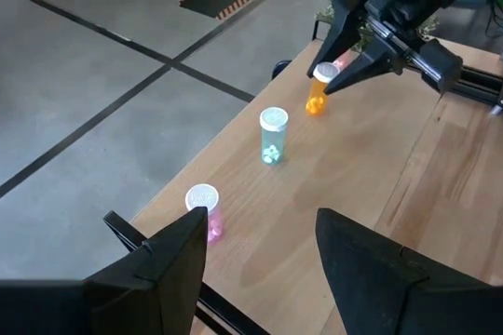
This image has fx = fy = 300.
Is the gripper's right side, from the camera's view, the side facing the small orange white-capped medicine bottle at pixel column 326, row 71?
yes
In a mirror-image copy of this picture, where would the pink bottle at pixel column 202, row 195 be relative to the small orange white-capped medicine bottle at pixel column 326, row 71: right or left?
right
